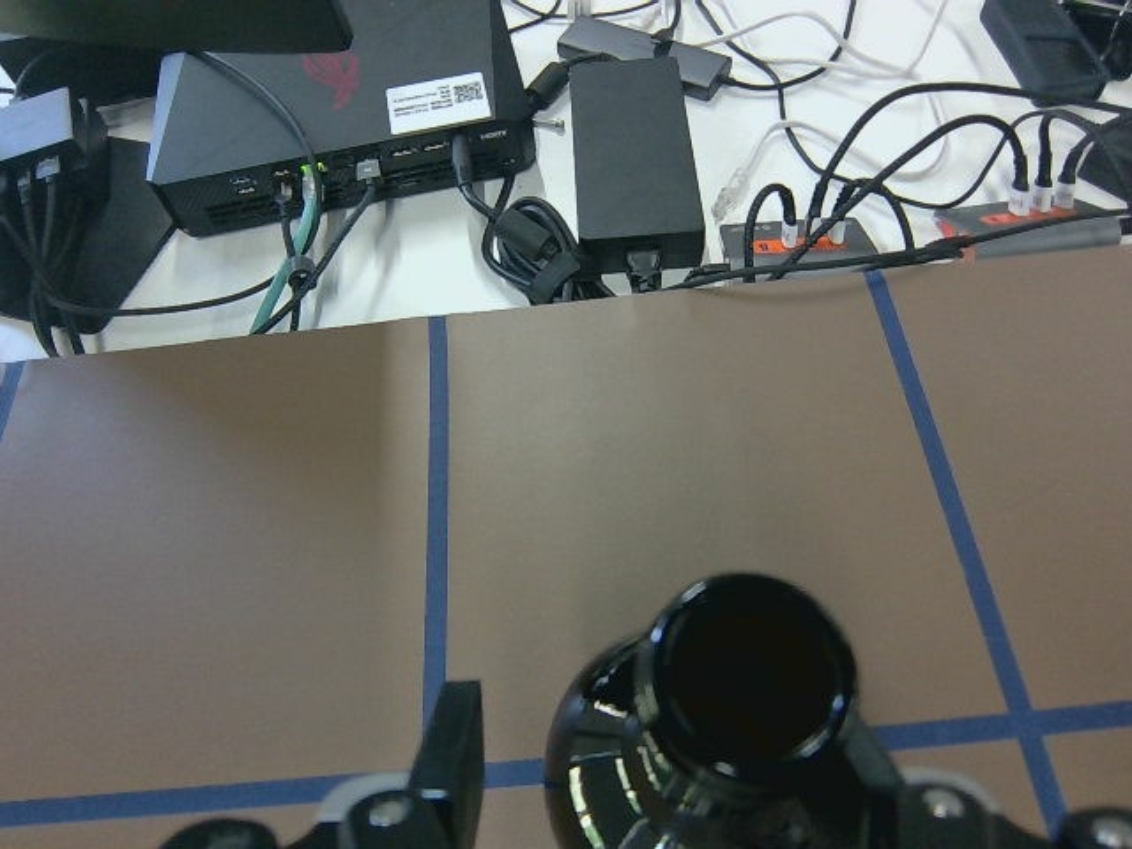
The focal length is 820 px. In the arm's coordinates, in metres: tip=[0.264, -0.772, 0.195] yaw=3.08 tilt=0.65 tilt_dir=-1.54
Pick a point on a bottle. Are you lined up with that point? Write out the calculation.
Bottle: at (704, 734)
Going straight down, the gripper lands at: (634, 720)
Gap right in the image ≈ 0.010 m
Gap up in the image ≈ -0.011 m
Image right, in the arm's axes = (cos(yaw), sin(yaw)) = (cos(3.08), sin(3.08)) = (-0.998, 0.062)
Image up, in the arm's axes = (-sin(yaw), cos(yaw)) = (-0.062, -0.998)
Move = gap right · image right + gap up · image up = 0.010 · (-0.998, 0.062) + (-0.011) · (-0.062, -0.998) = (-0.009, 0.012) m
Goal = tip + move = (0.264, -0.772) + (-0.009, 0.012) = (0.255, -0.760) m
Length of the move = √((-0.009)² + 0.012²) = 0.015 m
Lined up (within 0.02 m)? 0.015 < 0.02, so yes
